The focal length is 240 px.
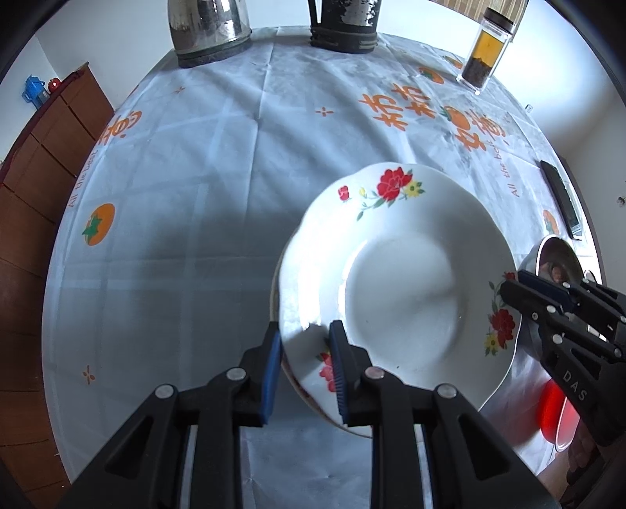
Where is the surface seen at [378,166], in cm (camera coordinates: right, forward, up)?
(4.6, 13.9, 6.5)

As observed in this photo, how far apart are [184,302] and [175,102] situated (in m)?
0.299

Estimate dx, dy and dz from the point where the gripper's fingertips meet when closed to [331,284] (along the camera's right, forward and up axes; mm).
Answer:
(15, 9, 25)

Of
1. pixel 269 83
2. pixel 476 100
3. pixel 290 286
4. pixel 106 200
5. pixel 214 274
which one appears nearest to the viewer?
pixel 290 286

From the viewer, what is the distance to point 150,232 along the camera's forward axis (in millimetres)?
189

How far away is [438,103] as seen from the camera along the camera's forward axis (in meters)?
0.262

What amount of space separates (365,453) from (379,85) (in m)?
0.434

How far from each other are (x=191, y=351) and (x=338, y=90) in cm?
34.1

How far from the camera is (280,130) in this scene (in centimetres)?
22.6

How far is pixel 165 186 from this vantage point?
0.670ft

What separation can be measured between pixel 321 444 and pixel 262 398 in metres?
0.117

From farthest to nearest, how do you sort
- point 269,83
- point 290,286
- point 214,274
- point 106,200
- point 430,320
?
1. point 269,83
2. point 106,200
3. point 214,274
4. point 430,320
5. point 290,286

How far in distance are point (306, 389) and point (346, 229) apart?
0.306ft

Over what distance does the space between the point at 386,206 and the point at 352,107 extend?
0.180 m

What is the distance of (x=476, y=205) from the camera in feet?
0.465

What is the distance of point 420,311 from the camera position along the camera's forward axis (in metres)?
0.146

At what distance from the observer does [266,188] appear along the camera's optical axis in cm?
20.3

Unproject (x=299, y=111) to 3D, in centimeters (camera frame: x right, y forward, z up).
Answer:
(-0.7, 23.7, 18.2)

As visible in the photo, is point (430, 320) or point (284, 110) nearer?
point (430, 320)

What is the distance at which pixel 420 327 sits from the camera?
0.143m

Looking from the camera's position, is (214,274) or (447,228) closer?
(447,228)

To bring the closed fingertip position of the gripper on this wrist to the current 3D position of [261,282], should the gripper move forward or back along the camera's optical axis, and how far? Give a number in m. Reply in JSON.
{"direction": "forward", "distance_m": 0.047}

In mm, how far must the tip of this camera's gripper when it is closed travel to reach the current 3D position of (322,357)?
20

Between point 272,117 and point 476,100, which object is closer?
point 272,117

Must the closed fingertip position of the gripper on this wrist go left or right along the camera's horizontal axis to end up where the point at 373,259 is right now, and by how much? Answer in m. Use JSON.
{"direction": "right", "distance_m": 0.044}

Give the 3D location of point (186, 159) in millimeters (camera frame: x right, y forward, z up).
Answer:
(-128, 214, 115)

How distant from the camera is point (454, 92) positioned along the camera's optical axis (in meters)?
0.284
